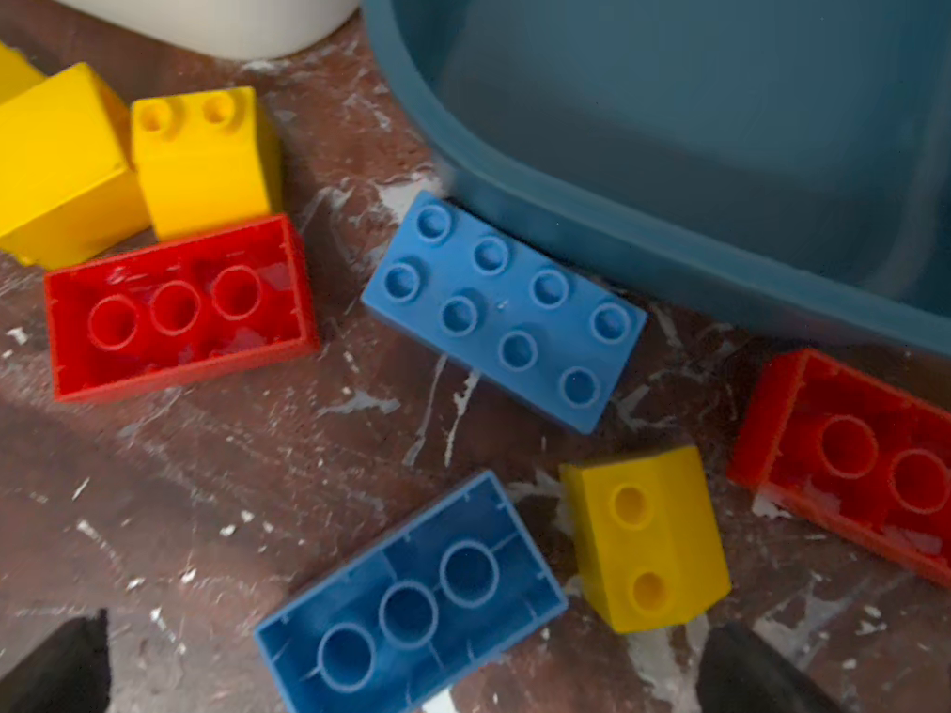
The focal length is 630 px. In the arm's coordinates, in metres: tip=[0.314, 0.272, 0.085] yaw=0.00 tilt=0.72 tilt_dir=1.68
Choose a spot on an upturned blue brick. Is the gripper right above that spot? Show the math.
Upturned blue brick: at (411, 624)
Going straight down, the gripper lands at: (421, 583)
Error right in the picture ≈ -0.002 m
Error up in the picture ≈ -0.008 m
Picture right, in the arm's axes = (cos(yaw), sin(yaw)) = (cos(0.00), sin(0.00)) = (1.000, 0.000)
Picture up, in the arm's axes = (-sin(yaw), cos(yaw)) = (0.000, 1.000)
Move = error right · picture right + error up · picture up = -0.002 · (1.000, 0.000) + (-0.008) · (0.000, 1.000) = (-0.002, -0.008) m
Target = tip + move = (0.314, 0.272) + (-0.002, -0.008) = (0.312, 0.264) m
Distance to move = √((-0.002)² + (-0.008)²) = 0.008 m
Lined up (within 0.02 m)? 0.008 < 0.02, so yes
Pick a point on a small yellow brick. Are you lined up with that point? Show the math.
Small yellow brick: at (650, 539)
Going straight down, the gripper lands at: (421, 583)
Error right in the picture ≈ 0.050 m
Error up in the picture ≈ 0.011 m
Picture right, in the arm's axes = (cos(yaw), sin(yaw)) = (cos(0.00), sin(0.00)) = (1.000, 0.000)
Picture up, in the arm's axes = (-sin(yaw), cos(yaw)) = (0.000, 1.000)
Move = error right · picture right + error up · picture up = 0.050 · (1.000, 0.000) + 0.011 · (0.000, 1.000) = (0.050, 0.011) m
Target = tip + move = (0.314, 0.272) + (0.050, 0.011) = (0.364, 0.283) m
Distance to move = √(0.050² + 0.011²) = 0.051 m
Lined up (within 0.02 m)? 0.051 ≥ 0.02, so no
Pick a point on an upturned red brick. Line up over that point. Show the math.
Upturned red brick: at (180, 304)
Going straight down, the gripper lands at: (421, 583)
Error right in the picture ≈ -0.062 m
Error up in the picture ≈ 0.062 m
Picture right, in the arm's axes = (cos(yaw), sin(yaw)) = (cos(0.00), sin(0.00)) = (1.000, 0.000)
Picture up, in the arm's axes = (-sin(yaw), cos(yaw)) = (0.000, 1.000)
Move = error right · picture right + error up · picture up = -0.062 · (1.000, 0.000) + 0.062 · (0.000, 1.000) = (-0.062, 0.062) m
Target = tip + move = (0.314, 0.272) + (-0.062, 0.062) = (0.252, 0.334) m
Distance to move = √((-0.062)² + 0.062²) = 0.088 m
Already lined up (within 0.02 m)? 0.088 ≥ 0.02, so no
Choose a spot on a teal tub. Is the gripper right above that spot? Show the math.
Teal tub: at (688, 267)
Going straight down, the gripper lands at: (421, 583)
Error right in the picture ≈ 0.050 m
Error up in the picture ≈ 0.056 m
Picture right, in the arm's axes = (cos(yaw), sin(yaw)) = (cos(0.00), sin(0.00)) = (1.000, 0.000)
Picture up, in the arm's axes = (-sin(yaw), cos(yaw)) = (0.000, 1.000)
Move = error right · picture right + error up · picture up = 0.050 · (1.000, 0.000) + 0.056 · (0.000, 1.000) = (0.050, 0.056) m
Target = tip + move = (0.314, 0.272) + (0.050, 0.056) = (0.364, 0.328) m
Distance to move = √(0.050² + 0.056²) = 0.075 m
Lined up (within 0.02 m)? 0.075 ≥ 0.02, so no
